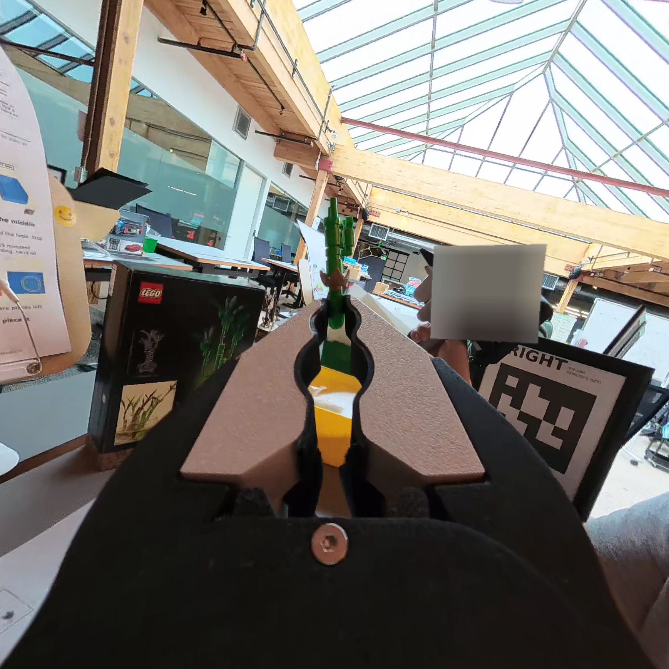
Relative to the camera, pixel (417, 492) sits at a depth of 61 mm.
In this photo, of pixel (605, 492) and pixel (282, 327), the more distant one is pixel (605, 492).
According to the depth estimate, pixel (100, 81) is 2361 mm from the camera.
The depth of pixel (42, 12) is 2831 mm.
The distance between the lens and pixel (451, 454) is 68 mm.
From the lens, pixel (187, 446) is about 71 mm away.
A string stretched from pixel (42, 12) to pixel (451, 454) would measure 4906 mm.
